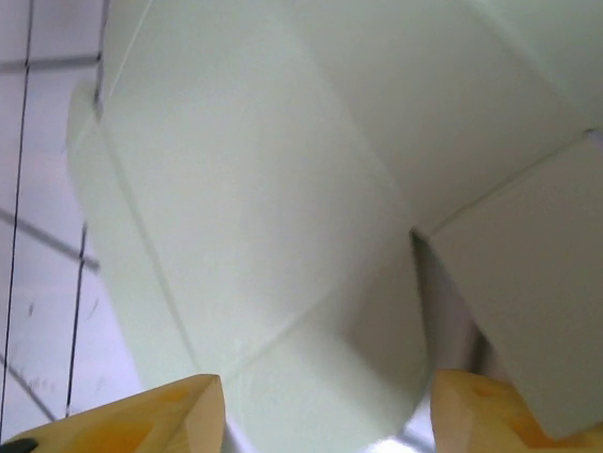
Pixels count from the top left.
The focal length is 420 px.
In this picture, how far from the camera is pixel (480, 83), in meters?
Roughly 0.092 m from the viewpoint.
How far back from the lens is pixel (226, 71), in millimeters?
The depth is 149 mm.
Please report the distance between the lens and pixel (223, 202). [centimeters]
Roughly 14.9 cm from the viewpoint.
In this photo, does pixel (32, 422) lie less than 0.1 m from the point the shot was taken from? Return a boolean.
false
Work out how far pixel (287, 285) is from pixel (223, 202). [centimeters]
Approximately 4.1 cm.
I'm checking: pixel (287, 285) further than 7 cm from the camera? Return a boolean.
true
